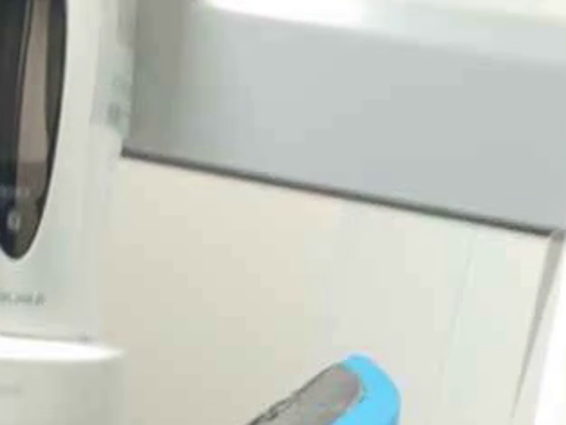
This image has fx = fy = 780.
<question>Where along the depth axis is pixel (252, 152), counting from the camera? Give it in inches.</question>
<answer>8</answer>
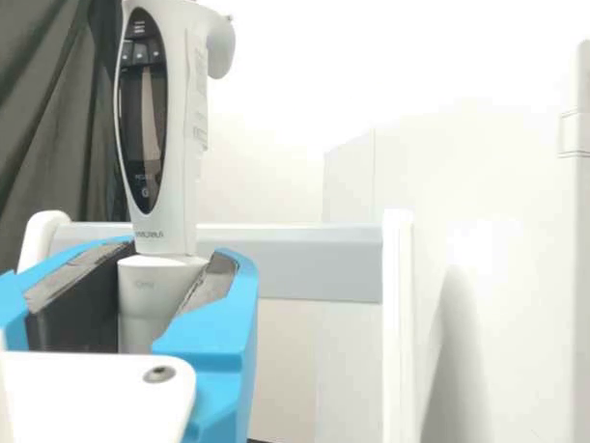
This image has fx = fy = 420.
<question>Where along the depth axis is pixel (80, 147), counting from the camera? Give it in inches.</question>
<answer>44</answer>
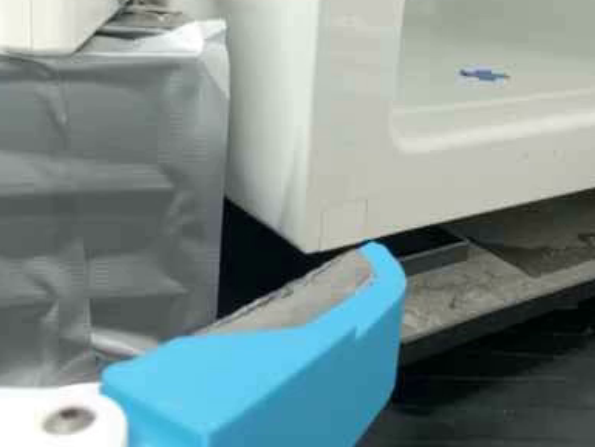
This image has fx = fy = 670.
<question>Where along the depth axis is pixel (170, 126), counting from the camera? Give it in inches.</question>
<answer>8</answer>
